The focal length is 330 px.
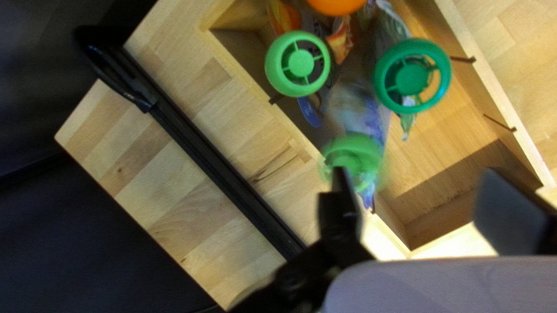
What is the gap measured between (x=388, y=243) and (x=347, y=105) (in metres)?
0.232

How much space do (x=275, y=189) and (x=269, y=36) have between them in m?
0.156

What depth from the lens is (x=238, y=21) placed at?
0.239 metres

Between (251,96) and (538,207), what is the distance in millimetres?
258

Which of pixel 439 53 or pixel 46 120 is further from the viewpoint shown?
pixel 46 120

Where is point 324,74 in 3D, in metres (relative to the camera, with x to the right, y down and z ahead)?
(0.023, -0.040, 0.165)

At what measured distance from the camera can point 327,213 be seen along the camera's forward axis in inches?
5.06

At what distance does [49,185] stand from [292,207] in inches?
23.62

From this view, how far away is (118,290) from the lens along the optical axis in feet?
2.168

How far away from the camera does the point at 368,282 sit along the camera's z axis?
0.075 metres

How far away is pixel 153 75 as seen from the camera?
0.348 m

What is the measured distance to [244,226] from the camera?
38.7 cm

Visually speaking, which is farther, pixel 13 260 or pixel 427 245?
pixel 13 260

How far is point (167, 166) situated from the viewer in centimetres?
38.3

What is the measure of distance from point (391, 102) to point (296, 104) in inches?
4.65

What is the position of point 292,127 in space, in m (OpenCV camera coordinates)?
(0.010, -0.021, 0.239)

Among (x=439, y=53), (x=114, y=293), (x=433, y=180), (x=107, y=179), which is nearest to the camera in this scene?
(x=439, y=53)

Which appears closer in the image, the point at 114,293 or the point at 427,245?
the point at 427,245

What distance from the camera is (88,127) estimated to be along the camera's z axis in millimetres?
388

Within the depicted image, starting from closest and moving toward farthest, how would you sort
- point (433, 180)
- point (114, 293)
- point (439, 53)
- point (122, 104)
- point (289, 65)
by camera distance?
point (439, 53) → point (289, 65) → point (433, 180) → point (122, 104) → point (114, 293)

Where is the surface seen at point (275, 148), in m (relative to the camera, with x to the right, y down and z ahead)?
(-0.003, -0.008, 0.345)

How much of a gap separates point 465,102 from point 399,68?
0.593 feet

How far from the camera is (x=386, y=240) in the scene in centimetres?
35.5
